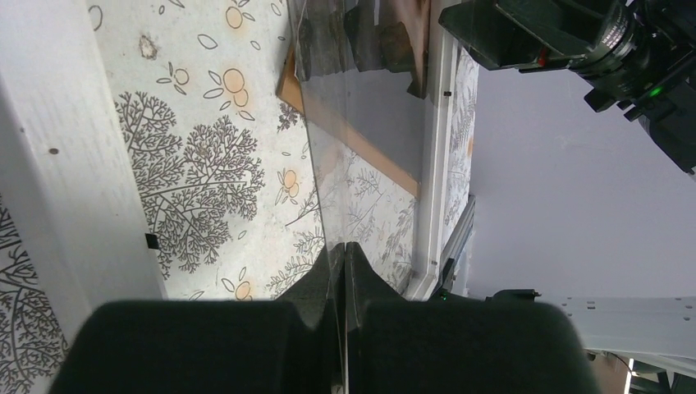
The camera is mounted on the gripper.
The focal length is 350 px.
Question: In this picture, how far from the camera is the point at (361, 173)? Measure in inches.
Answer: 10.4 in

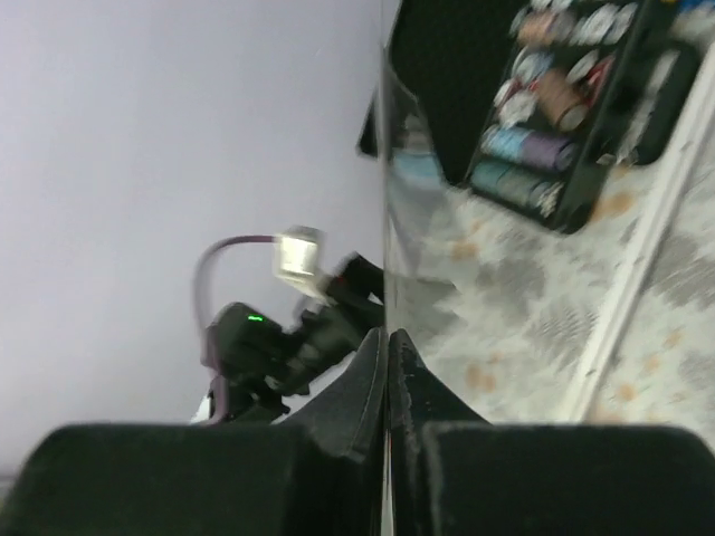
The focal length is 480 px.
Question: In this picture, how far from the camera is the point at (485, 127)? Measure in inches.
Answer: 28.0 in

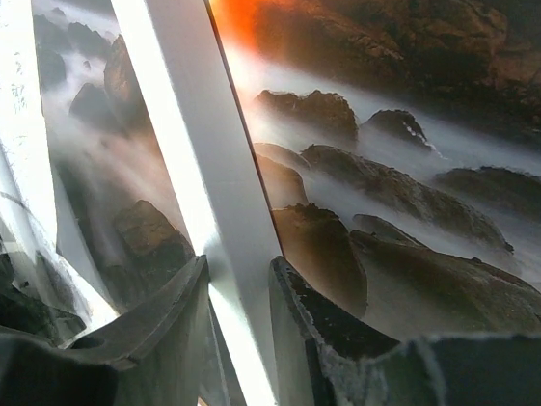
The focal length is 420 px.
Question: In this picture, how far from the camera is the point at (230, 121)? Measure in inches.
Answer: 6.0 in

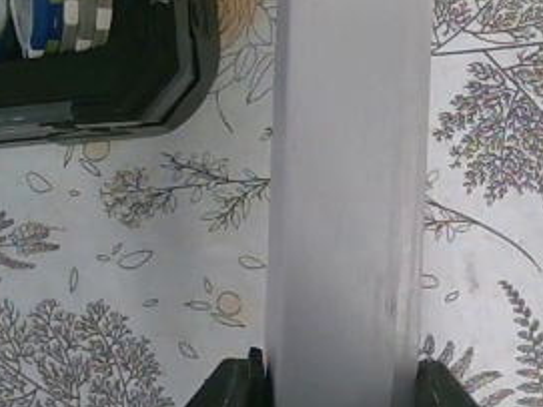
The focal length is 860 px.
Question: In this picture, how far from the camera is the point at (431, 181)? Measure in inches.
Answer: 9.8 in

